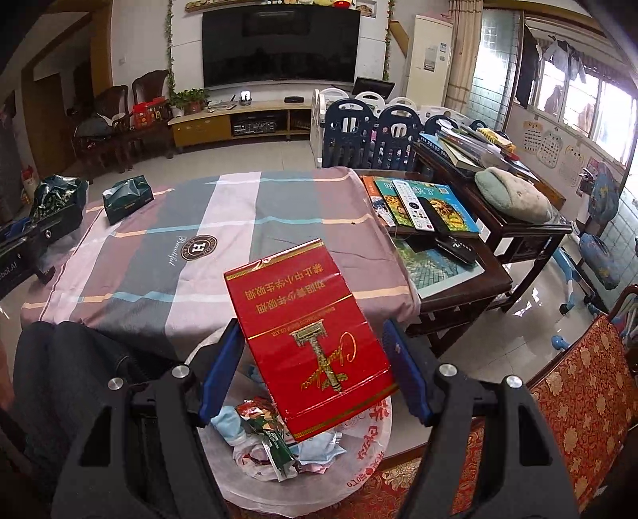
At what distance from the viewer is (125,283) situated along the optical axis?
1.253 ft

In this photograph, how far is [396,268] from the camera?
44.3 centimetres

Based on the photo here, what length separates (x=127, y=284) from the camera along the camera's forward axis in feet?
1.25

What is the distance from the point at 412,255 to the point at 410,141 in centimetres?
151.4

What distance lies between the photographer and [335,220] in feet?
1.80

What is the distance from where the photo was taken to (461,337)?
32.86 inches

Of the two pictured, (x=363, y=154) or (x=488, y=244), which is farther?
(x=363, y=154)

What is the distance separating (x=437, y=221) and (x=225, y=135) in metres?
2.30

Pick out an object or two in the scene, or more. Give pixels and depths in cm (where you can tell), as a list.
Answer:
- red patterned seat (577, 391)
- open trash bin (311, 451): 26.8 cm
- red cigarette carton (311, 339): 10.4 cm

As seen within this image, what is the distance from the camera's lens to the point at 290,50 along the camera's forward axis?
6.177 ft

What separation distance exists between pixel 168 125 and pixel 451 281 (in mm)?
2642

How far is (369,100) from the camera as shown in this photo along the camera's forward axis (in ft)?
6.49

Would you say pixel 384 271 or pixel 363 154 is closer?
pixel 384 271

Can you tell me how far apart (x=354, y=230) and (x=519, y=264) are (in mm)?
1392

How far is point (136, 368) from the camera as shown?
11.97 inches

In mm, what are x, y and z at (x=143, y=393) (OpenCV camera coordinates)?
(-60, 47, 60)

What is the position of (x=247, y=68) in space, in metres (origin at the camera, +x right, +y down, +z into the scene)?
(-0.727, -2.016, 1.953)

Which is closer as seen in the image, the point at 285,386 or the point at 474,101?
the point at 285,386
